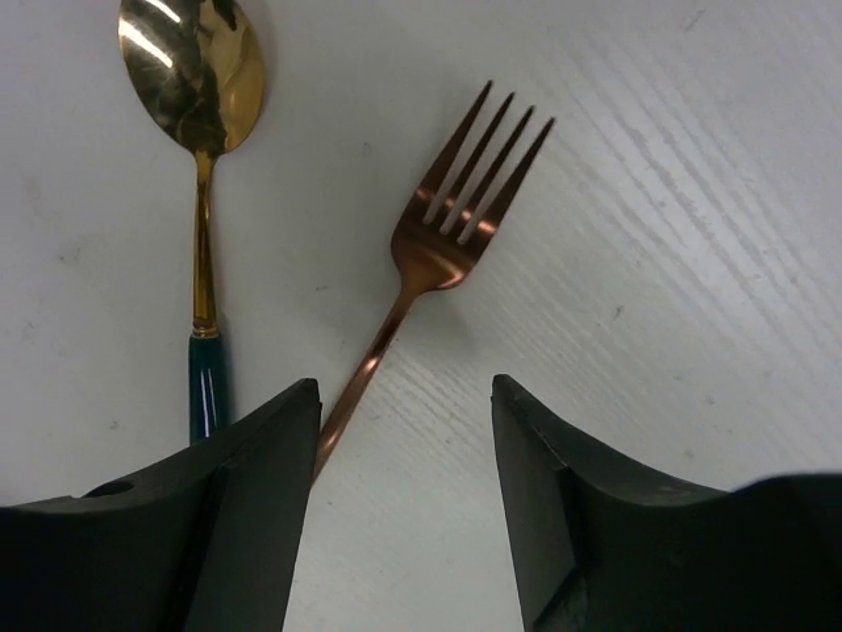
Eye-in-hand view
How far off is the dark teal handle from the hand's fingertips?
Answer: ~7 centimeters.
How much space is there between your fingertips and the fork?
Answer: ~4 centimeters.
